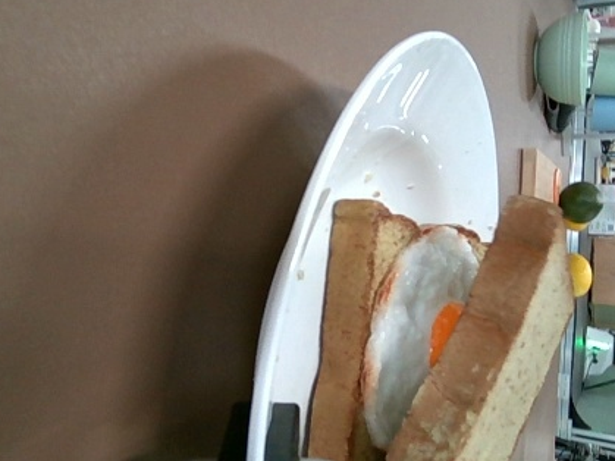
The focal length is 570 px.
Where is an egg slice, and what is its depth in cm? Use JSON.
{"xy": [423, 291], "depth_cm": 19.6}
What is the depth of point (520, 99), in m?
0.626
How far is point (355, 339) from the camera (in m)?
0.184
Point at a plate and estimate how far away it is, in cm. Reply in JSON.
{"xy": [410, 141], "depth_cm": 22.8}
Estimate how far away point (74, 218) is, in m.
0.120
